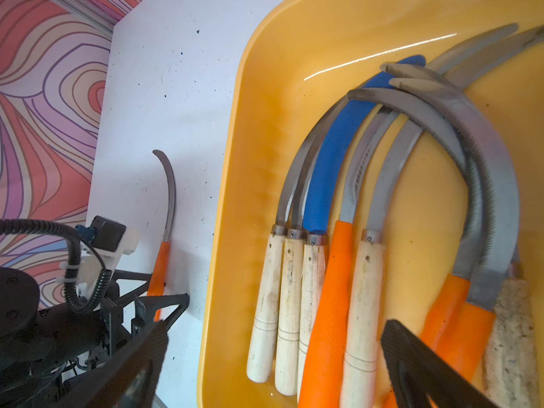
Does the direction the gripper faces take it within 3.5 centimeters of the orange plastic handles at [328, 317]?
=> Nope
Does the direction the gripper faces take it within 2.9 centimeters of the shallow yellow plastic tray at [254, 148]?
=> Nope
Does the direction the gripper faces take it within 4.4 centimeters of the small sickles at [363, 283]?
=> Nope
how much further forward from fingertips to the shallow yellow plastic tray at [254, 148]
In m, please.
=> Around 0.162 meters
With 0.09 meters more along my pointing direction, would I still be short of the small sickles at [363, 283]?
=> Nope
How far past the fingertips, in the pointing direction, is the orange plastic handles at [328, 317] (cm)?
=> Around 6.2 centimeters
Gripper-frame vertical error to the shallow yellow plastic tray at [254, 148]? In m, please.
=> Up by 0.033 meters
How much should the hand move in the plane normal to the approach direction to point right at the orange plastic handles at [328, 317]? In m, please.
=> Right by 0.040 meters, down by 0.068 meters
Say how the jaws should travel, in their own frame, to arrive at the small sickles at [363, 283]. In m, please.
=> Right by 0.064 meters, down by 0.038 meters, forward by 0.067 meters
